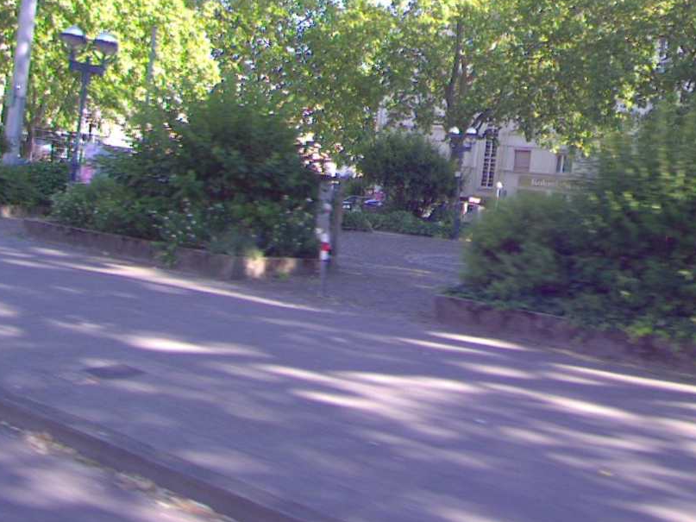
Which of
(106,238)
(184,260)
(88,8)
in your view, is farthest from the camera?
(88,8)

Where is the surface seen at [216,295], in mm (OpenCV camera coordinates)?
(-1492, 382, 10464)

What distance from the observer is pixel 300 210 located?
1263 cm

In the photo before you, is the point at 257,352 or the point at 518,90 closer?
the point at 257,352

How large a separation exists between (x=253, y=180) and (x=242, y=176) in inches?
11.5

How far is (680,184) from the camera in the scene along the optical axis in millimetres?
7702

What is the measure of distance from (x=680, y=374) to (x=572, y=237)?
1967mm

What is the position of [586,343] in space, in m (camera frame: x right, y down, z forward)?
(2.38, 0.81, 8.30)

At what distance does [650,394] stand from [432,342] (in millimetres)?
2342

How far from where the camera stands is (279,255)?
1263 centimetres

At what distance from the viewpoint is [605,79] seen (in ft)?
109

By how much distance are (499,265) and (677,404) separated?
11.3ft

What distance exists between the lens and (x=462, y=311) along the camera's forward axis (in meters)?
9.29

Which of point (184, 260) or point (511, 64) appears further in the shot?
point (511, 64)

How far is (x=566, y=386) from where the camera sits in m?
6.86

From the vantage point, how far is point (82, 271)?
38.3 ft

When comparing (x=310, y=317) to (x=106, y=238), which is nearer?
(x=310, y=317)

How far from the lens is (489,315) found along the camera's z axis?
9063 millimetres

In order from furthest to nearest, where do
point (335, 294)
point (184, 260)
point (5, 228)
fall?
point (5, 228)
point (184, 260)
point (335, 294)

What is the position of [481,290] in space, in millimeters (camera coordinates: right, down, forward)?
(1507, 318, 9519)

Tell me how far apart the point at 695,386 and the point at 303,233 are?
22.4ft

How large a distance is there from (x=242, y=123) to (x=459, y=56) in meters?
38.7

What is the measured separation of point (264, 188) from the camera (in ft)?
40.6
